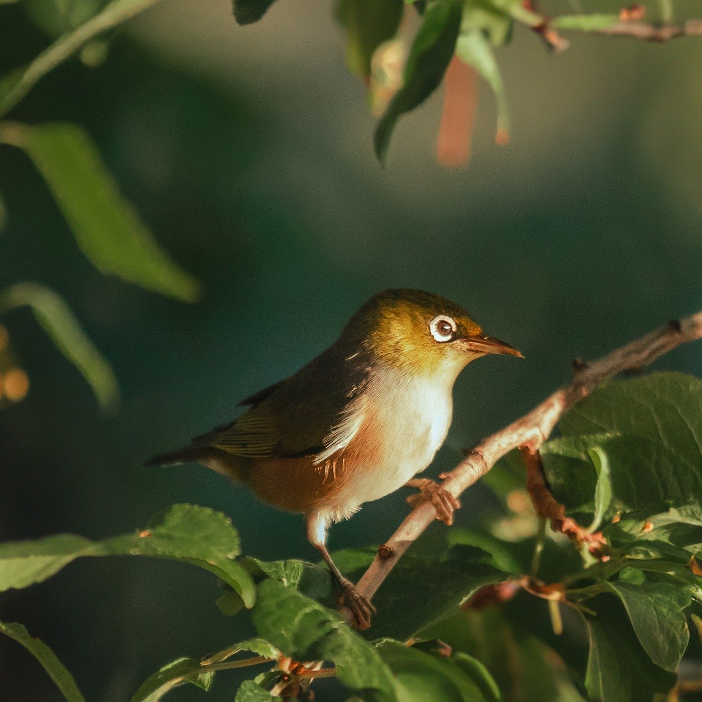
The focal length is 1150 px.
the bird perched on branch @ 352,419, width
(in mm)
Approximately 52 millimetres

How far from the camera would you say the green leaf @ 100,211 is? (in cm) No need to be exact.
Approximately 27 centimetres

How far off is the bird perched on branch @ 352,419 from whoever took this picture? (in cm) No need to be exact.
Approximately 28 centimetres

